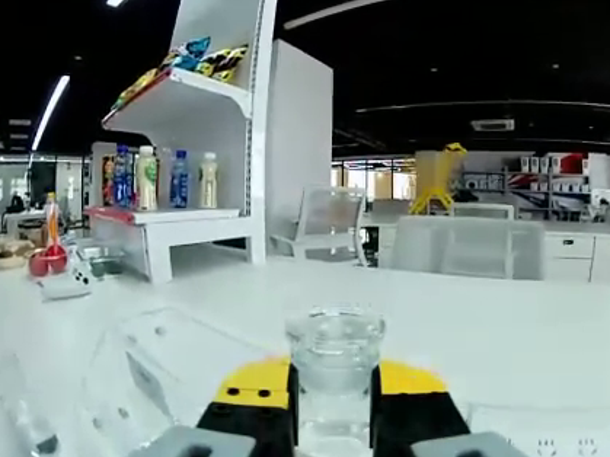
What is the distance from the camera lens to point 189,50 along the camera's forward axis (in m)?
0.76

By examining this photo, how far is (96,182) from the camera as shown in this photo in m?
6.23

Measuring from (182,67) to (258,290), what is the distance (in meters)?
0.65

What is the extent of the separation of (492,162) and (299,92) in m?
4.24

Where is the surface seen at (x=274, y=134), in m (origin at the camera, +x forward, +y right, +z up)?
(2.805, -0.299, 0.882)

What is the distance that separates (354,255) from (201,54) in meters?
1.54

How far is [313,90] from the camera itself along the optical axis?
10.660 feet

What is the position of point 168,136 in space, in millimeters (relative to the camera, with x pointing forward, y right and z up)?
(1160, -583, 377)

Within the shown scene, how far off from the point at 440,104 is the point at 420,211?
300.8 cm

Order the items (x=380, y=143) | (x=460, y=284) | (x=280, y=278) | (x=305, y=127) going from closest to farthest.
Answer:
1. (x=460, y=284)
2. (x=280, y=278)
3. (x=305, y=127)
4. (x=380, y=143)

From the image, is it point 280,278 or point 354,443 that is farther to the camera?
point 280,278

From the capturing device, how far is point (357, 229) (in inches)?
78.21

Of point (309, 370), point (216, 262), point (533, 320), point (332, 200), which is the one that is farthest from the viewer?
point (332, 200)

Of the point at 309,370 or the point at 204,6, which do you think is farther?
the point at 204,6

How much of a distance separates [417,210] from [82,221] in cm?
793.6

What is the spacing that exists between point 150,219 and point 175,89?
0.37 metres

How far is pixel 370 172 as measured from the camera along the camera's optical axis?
5496 mm

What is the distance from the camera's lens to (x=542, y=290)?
550 millimetres

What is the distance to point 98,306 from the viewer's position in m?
0.51

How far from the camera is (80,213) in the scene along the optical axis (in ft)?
21.13

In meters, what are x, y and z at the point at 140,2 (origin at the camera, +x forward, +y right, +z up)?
(2.054, -1.686, 2.133)

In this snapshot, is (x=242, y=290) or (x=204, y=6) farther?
(x=204, y=6)

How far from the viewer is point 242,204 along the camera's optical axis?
93.0 centimetres
